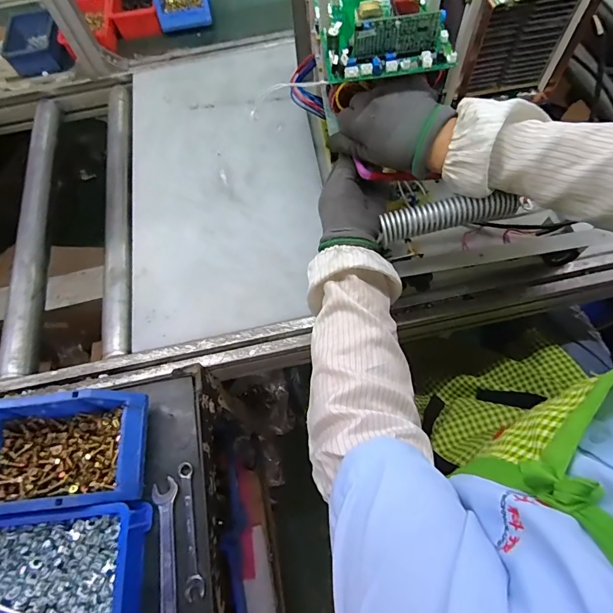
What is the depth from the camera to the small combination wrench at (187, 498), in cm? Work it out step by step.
Opposite edges: (188, 462), (195, 601)
Actual size parallel to the image plane: about 15.0 cm
Size in the image = sqrt((195 - 188)^2 + (601 - 462)^2) = 139 px
Focal length: about 390 px
Distance = focal length * actual size / size in the image = 390 * 15.0 / 139 = 42.1 cm
